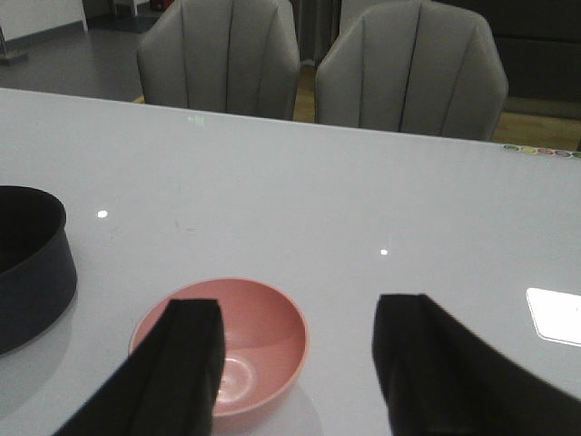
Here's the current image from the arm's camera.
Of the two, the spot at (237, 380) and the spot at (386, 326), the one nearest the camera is the spot at (386, 326).
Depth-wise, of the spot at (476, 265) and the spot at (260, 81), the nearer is the spot at (476, 265).
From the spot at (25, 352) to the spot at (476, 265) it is 47 cm.
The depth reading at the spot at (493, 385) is 7 cm.
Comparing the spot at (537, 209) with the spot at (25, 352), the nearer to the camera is the spot at (25, 352).
